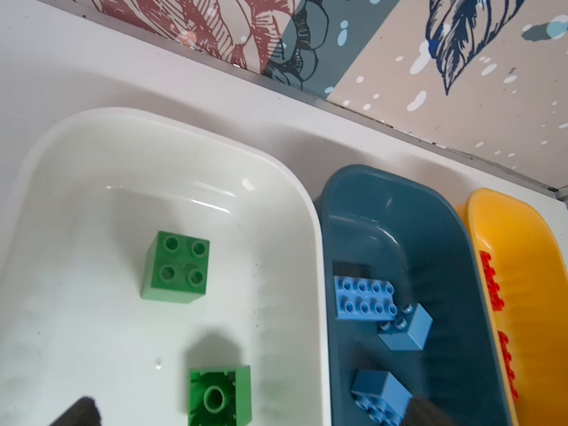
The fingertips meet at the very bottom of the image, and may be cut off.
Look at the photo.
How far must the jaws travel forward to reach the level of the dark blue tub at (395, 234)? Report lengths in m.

0.218 m.

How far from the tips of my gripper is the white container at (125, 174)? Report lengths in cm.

16.2 cm.

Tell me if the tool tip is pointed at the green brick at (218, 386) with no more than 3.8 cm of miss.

No.

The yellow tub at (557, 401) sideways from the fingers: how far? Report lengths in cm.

Right by 32.4 cm.

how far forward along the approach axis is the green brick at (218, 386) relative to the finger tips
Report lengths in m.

0.070 m.

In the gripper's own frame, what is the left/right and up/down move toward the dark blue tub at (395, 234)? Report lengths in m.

Right by 0.151 m, down by 0.057 m.

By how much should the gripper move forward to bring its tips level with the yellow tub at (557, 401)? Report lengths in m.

0.153 m.

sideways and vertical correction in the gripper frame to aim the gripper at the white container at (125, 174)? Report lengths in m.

Left by 0.079 m, up by 0.026 m.

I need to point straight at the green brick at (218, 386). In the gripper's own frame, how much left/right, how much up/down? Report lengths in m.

Left by 0.017 m, down by 0.076 m.

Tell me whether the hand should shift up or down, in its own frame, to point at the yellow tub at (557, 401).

Down.

